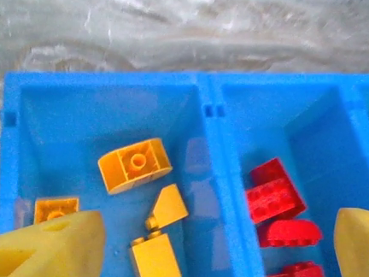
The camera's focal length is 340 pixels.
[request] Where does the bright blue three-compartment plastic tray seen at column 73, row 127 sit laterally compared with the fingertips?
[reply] To be in line with the bright blue three-compartment plastic tray seen at column 73, row 127, the fingertips should slide 0.133 m to the left.
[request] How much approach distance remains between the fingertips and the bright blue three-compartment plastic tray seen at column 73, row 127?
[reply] Depth-wise, along the approach, the bright blue three-compartment plastic tray seen at column 73, row 127 lies in front of the fingers by 0.197 m.
